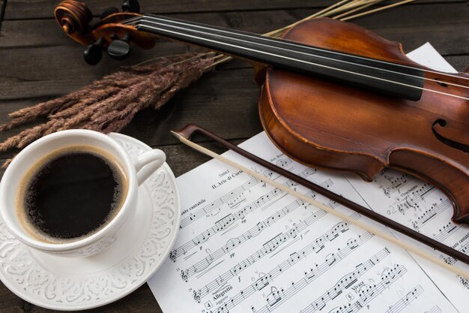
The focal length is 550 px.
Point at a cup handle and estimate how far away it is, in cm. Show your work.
Pixel: (148, 164)
Opposite edges: (137, 182), (161, 151)
Size in the image = sqrt((161 - 137)^2 + (182 - 151)^2) = 39 px
Physical size ≈ 2.8 cm
Depth = focal length * physical size / size in the image = 550 * 2.8 / 39 = 39.5 cm
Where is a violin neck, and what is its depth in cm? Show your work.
Pixel: (293, 55)
Opposite edges: (138, 21), (421, 86)
Size in the image = sqrt((421 - 138)^2 + (86 - 21)^2) = 290 px
Physical size ≈ 23.9 cm
Depth = focal length * physical size / size in the image = 550 * 23.9 / 290 = 45.3 cm
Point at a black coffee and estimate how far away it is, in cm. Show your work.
Pixel: (72, 194)
Opposite edges: (23, 223), (120, 167)
Size in the image = sqrt((120 - 23)^2 + (223 - 167)^2) = 112 px
Physical size ≈ 8.0 cm
Depth = focal length * physical size / size in the image = 550 * 8.0 / 112 = 39.3 cm
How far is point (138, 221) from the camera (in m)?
0.42
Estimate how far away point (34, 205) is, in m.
0.38
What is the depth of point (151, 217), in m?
0.42
